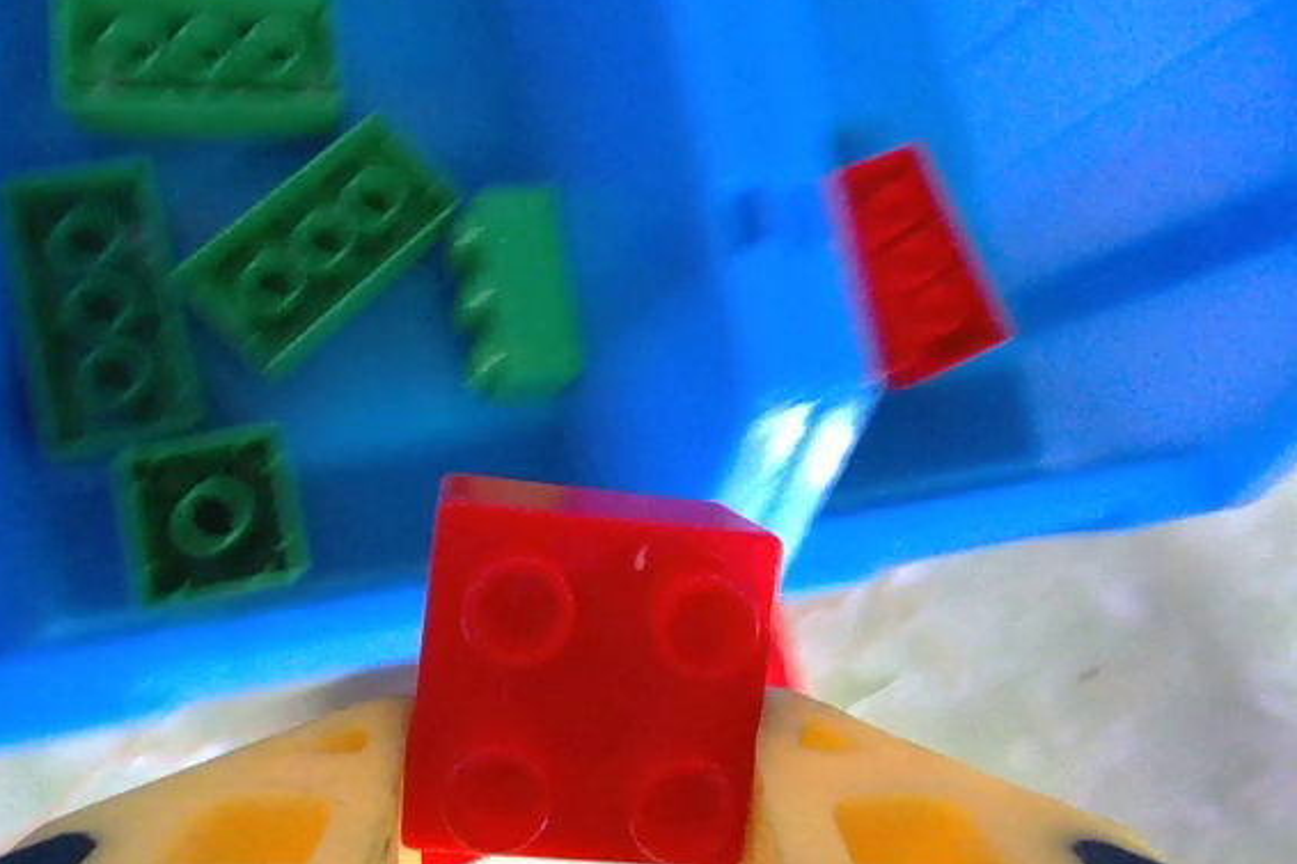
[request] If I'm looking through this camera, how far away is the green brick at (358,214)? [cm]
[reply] 22.2 cm
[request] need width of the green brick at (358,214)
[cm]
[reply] 3.4 cm
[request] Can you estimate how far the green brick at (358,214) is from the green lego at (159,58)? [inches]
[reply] 2.3 in
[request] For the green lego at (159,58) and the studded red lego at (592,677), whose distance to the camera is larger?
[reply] The green lego
